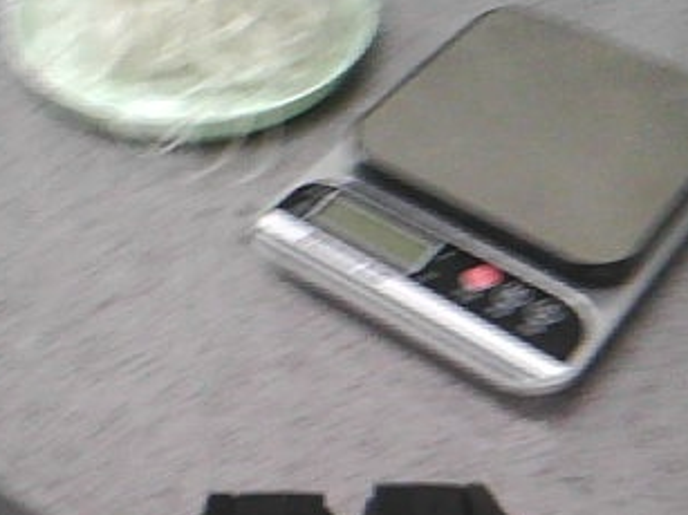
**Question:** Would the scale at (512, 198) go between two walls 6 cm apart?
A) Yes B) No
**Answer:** B

